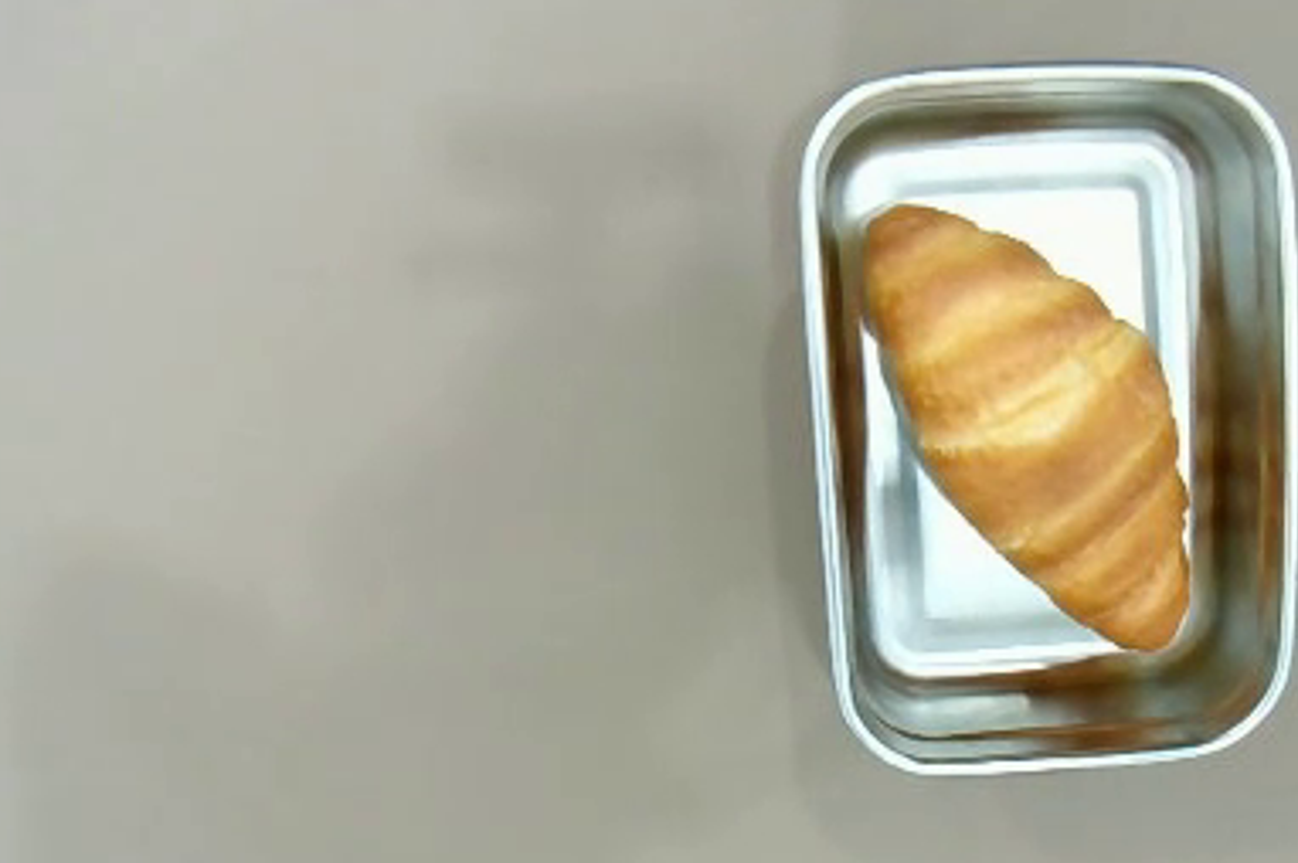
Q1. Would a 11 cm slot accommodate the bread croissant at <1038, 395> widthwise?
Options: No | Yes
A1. Yes

